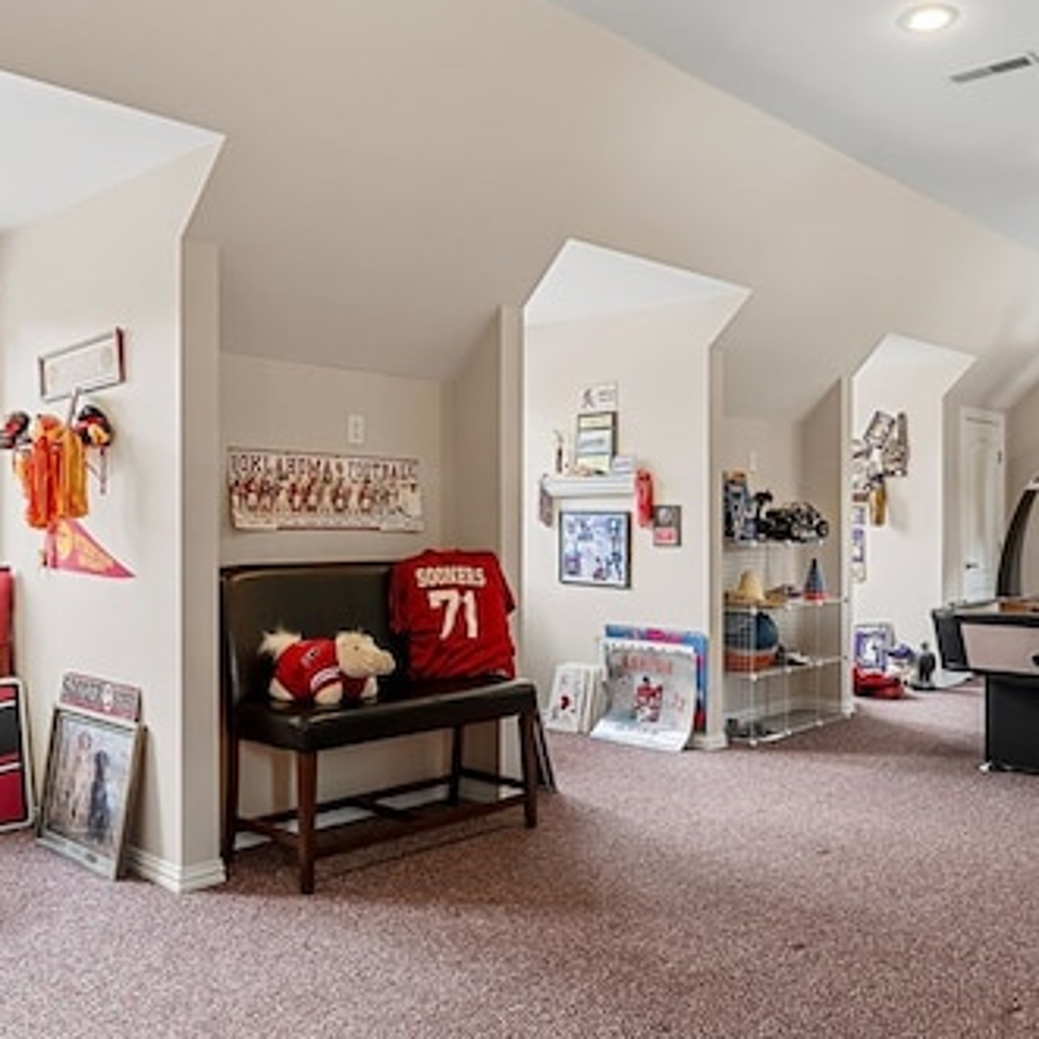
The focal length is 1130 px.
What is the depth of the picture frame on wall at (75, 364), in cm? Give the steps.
Opposite edges: (37, 380), (125, 353)
Actual size ≈ 33.9 cm
Apparent size = sqrt((125 - 37)^2 + (380 - 353)^2) = 92 px
Distance from the camera = focal length * actual size / apparent size = 1130 * 33.9 / 92 = 416.4 cm
